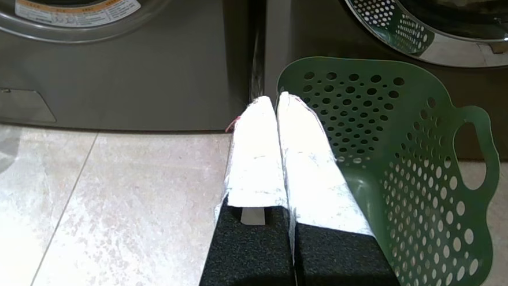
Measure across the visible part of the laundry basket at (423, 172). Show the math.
Real span ≈ 36.3 cm
Endpoints: (358, 59), (484, 279)
Apparent span = √((484 - 358)² + (279 - 59)²) = 254 px
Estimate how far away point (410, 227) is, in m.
0.67
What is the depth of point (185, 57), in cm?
73.1
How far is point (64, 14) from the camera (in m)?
0.65
